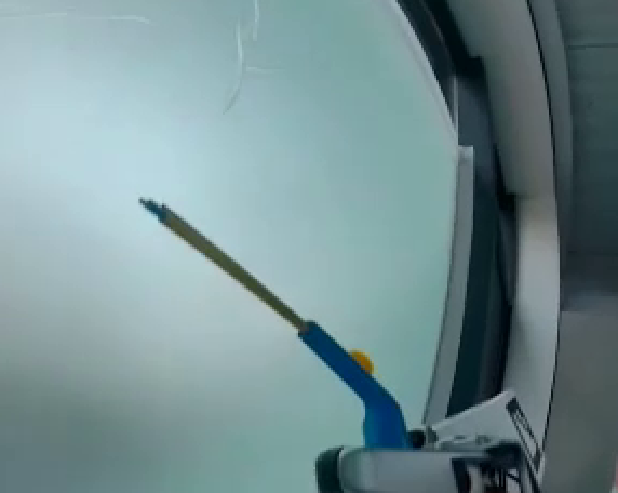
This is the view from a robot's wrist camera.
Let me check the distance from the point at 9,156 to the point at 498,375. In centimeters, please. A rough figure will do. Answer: 194
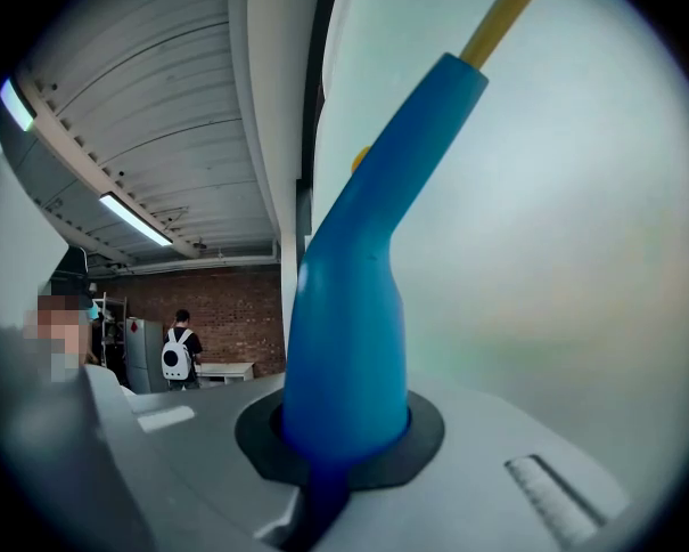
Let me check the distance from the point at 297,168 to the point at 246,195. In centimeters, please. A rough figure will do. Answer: 95
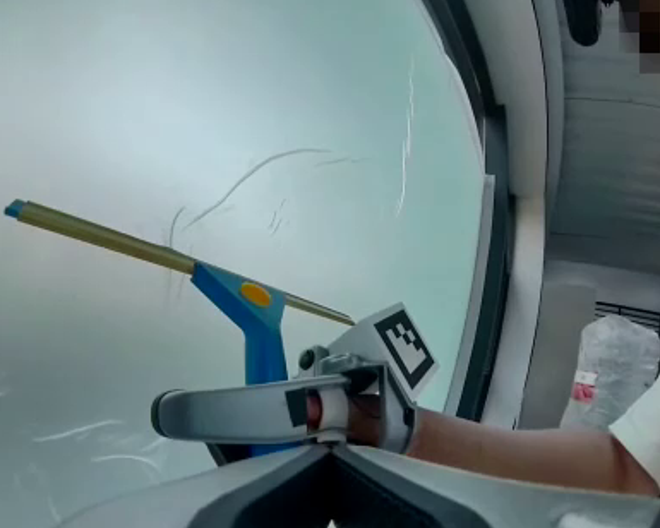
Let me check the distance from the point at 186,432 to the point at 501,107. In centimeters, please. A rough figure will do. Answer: 193
